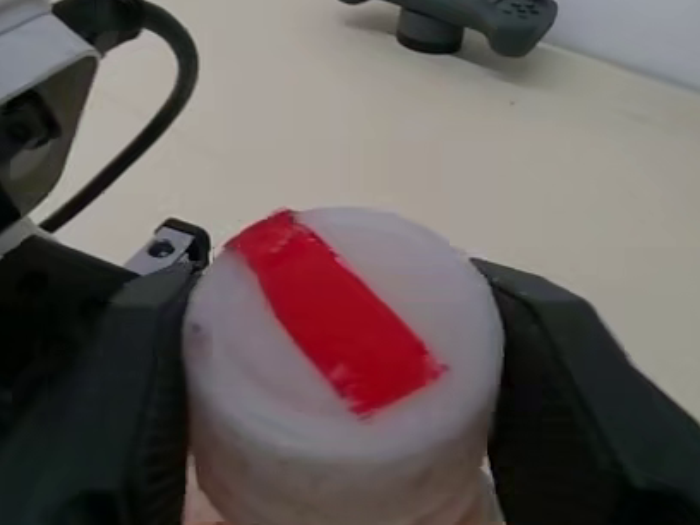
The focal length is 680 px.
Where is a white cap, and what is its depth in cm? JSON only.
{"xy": [338, 477], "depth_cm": 7.1}
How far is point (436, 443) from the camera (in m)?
0.071
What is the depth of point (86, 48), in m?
0.101
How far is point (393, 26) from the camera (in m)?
0.678
